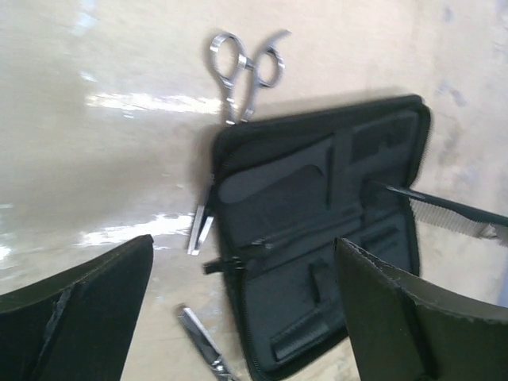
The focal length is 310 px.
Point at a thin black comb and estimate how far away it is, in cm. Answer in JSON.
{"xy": [466, 216], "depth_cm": 25.0}
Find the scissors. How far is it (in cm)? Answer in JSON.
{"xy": [203, 218], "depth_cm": 21.8}
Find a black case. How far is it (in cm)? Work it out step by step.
Pixel: (291, 175)
Endpoints: (305, 365), (323, 111)
Size in the image = √((323 − 305)² + (365 − 111)²) = 255 px
True size ≈ 20.6 cm
Depth = focal length × true size ÷ size in the image = 310 × 20.6 ÷ 255 = 25.0 cm
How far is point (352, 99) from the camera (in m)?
0.27
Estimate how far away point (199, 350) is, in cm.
23.7
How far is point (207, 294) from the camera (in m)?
0.23
